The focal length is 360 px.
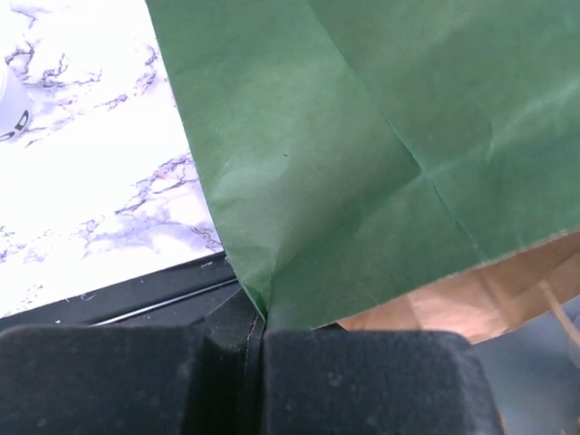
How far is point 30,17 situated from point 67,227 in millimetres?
189

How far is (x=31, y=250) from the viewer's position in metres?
0.319

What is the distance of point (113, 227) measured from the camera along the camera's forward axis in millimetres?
342

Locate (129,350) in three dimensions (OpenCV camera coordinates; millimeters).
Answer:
(-15, 12, 33)

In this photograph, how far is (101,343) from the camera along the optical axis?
0.109ft

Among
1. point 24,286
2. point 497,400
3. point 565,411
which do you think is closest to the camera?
point 24,286

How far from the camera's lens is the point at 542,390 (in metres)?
0.558

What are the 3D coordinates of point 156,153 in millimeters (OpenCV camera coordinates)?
(-136, -68, 353)

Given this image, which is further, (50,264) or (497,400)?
(497,400)

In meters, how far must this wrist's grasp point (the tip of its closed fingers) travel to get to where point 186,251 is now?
0.242

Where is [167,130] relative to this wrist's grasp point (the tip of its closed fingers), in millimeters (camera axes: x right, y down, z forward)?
(-120, -110, 206)

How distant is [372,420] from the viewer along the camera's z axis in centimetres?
2.9

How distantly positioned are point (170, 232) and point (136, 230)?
0.033 meters

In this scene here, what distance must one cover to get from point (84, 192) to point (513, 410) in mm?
655

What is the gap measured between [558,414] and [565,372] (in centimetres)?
6.9

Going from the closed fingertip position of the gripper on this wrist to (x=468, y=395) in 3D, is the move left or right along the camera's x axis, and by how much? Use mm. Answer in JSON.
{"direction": "right", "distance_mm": 21}

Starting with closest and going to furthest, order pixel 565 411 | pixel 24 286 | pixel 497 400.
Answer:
pixel 24 286
pixel 497 400
pixel 565 411

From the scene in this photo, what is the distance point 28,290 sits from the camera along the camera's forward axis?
0.320m

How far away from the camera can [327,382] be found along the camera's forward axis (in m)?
0.031

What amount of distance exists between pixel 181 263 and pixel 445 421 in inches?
14.22

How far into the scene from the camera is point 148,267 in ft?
1.163

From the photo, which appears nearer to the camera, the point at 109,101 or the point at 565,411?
the point at 109,101

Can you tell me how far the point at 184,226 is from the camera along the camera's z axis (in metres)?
0.365

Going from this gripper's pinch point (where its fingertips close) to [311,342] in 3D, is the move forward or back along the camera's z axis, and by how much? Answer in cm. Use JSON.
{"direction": "back", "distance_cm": 11.6}

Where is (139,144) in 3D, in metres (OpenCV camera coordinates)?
(-0.151, -0.076, 0.347)

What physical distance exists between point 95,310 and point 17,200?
12.2 centimetres
